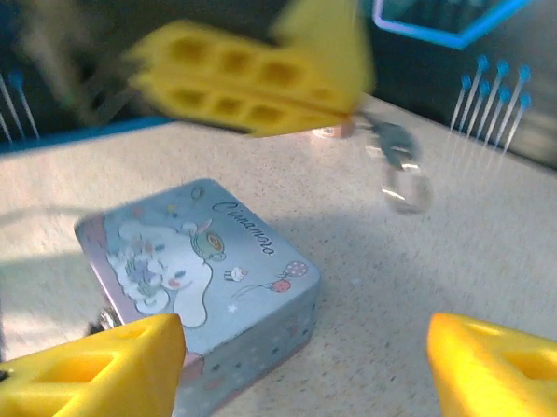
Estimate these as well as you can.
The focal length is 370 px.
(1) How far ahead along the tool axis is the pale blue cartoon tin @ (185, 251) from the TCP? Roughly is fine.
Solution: That'd be 6 in.
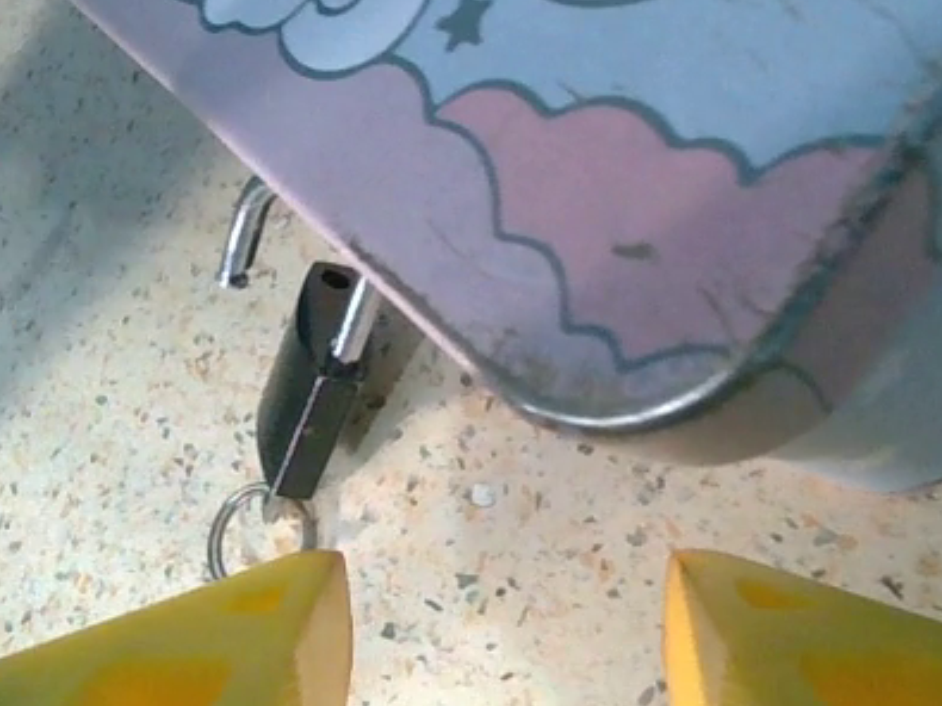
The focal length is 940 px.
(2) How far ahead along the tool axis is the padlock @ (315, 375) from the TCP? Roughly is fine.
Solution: That'd be 2 in.
